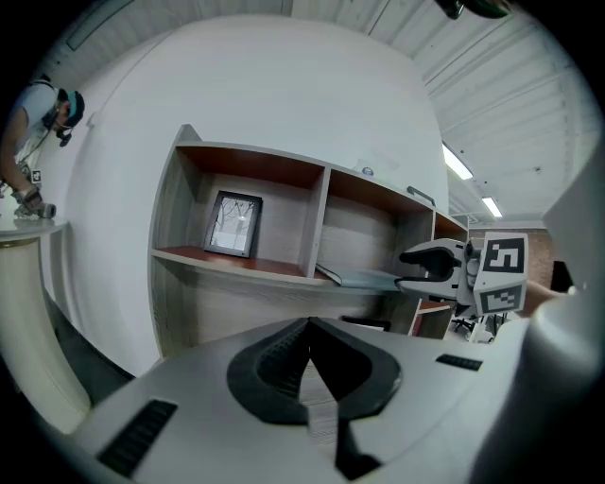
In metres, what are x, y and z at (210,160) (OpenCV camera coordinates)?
(-0.207, -0.186, 0.251)

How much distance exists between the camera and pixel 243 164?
0.266m

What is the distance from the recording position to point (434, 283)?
0.538ft

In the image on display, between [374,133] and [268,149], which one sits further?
[374,133]

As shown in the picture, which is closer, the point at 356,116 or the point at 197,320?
the point at 197,320

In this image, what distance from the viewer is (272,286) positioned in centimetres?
36.2

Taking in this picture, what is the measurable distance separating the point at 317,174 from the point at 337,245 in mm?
198

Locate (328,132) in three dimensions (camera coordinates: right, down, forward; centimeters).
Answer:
(7.2, -34.8, 37.2)

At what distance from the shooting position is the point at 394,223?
1.390ft

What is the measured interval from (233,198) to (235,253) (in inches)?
5.43

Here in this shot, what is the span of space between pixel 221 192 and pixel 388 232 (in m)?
0.498

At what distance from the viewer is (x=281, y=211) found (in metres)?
0.363

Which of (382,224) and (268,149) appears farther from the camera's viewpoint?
(382,224)

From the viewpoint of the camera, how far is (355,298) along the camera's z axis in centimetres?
40.9

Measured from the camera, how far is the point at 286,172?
28.9cm

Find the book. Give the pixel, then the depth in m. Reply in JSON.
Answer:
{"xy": [364, 279], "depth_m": 0.245}

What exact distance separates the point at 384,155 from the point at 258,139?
1.112 feet

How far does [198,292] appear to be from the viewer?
1.074 feet
